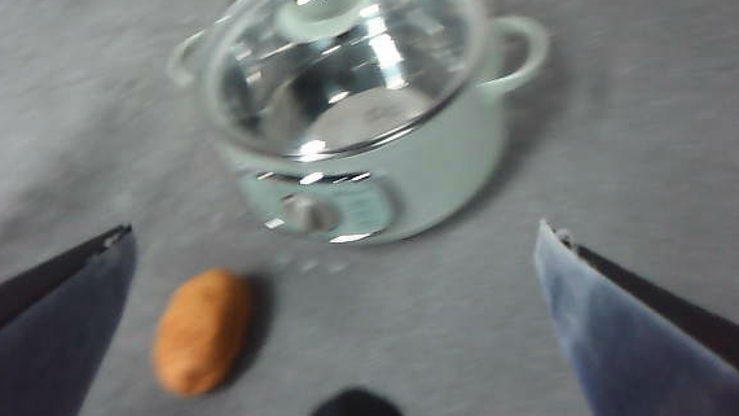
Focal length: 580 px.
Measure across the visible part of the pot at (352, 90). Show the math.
Real size ~ 22.3 cm
Opposite edges: (237, 176), (485, 10)
Size in the image = sqrt((485 - 237)**2 + (176 - 10)**2) = 298 px
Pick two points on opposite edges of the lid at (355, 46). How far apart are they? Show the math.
Real size ~ 23.0 cm
Opposite edges: (202, 91), (484, 10)
Size in the image = sqrt((484 - 202)**2 + (91 - 10)**2) = 293 px
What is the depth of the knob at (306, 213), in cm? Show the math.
Real size ~ 4.2 cm
Opposite edges: (282, 204), (337, 224)
Size in the image = sqrt((337 - 282)**2 + (224 - 204)**2) = 59 px
Depth = focal length * real size / size in the image = 580 * 4.2 / 59 = 41.3 cm
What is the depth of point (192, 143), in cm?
61.6
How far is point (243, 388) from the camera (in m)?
0.437
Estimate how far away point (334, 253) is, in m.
0.488
